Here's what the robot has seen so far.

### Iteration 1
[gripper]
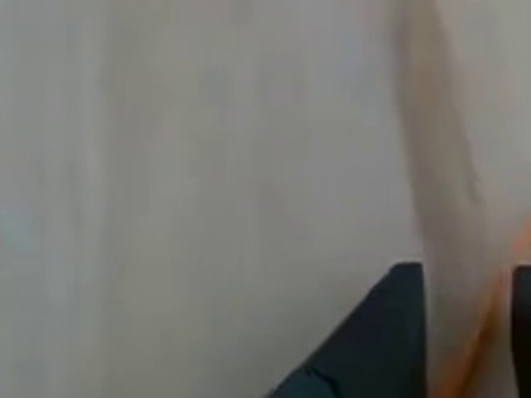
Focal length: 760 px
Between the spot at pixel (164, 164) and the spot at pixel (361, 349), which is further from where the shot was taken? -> spot at pixel (164, 164)
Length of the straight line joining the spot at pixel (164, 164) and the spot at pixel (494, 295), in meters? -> 0.054
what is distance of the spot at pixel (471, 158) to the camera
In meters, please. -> 0.117
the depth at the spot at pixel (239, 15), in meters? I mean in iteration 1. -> 0.128

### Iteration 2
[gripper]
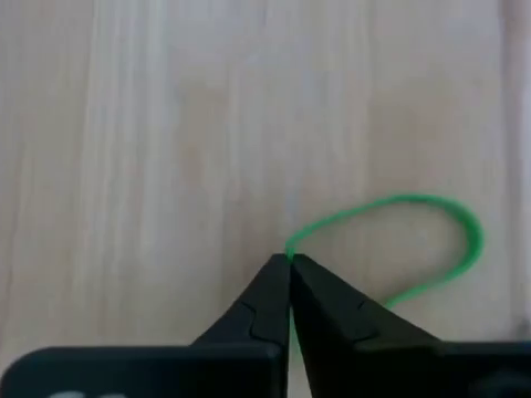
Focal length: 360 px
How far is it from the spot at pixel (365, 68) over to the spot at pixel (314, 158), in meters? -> 0.036
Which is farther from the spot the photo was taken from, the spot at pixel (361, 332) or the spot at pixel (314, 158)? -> spot at pixel (314, 158)
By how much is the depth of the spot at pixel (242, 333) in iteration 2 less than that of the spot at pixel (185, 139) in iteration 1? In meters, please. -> 0.061

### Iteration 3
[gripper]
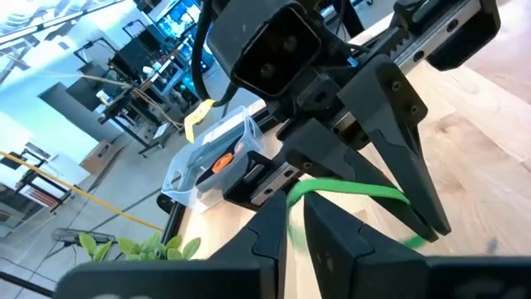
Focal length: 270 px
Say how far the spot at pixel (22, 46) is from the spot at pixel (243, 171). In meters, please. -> 6.139
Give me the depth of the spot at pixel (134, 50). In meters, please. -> 4.400
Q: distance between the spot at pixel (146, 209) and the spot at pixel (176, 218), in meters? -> 2.718
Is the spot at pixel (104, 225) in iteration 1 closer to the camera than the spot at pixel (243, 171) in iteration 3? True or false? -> True
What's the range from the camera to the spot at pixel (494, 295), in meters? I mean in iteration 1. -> 0.110
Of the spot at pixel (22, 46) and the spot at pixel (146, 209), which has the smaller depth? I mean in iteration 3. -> spot at pixel (146, 209)
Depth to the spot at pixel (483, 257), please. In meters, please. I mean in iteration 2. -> 0.119
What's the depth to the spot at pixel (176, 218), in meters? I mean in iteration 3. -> 0.529
